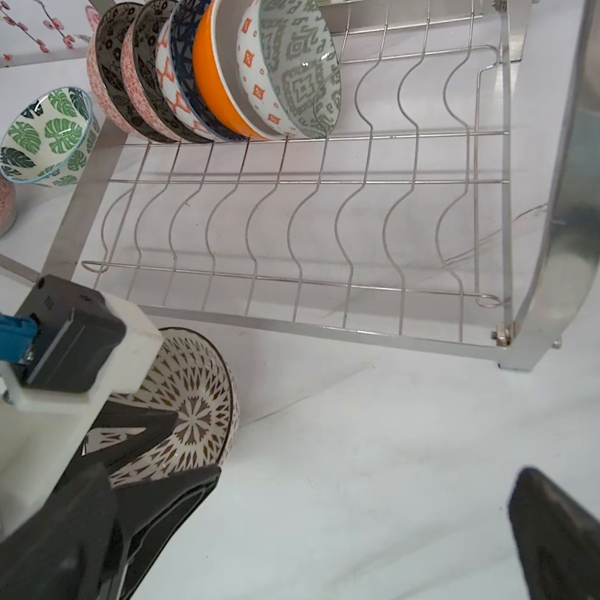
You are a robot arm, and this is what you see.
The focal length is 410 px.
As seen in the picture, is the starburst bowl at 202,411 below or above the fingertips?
above
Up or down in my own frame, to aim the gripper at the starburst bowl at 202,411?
down
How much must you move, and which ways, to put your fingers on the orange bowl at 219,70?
left 6.8 centimetres, then up 7.1 centimetres, then forward 26.2 centimetres
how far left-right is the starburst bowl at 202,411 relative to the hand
left 6.9 centimetres
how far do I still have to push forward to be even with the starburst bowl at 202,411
12.8 centimetres
